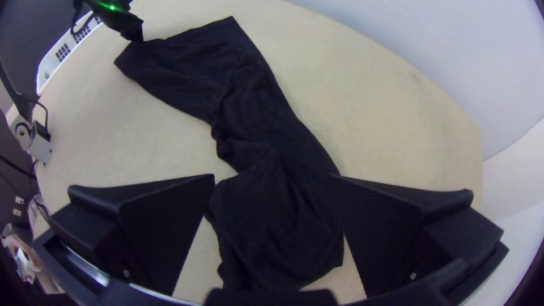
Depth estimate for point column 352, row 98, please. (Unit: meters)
Approx. 0.309 m

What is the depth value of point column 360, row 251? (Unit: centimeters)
Approx. 7.0 cm

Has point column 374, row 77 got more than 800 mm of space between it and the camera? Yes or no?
No

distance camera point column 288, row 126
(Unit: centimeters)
Approx. 23.2 cm

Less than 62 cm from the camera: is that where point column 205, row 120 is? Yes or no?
Yes

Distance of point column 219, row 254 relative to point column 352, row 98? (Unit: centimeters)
Approx. 30.7 cm

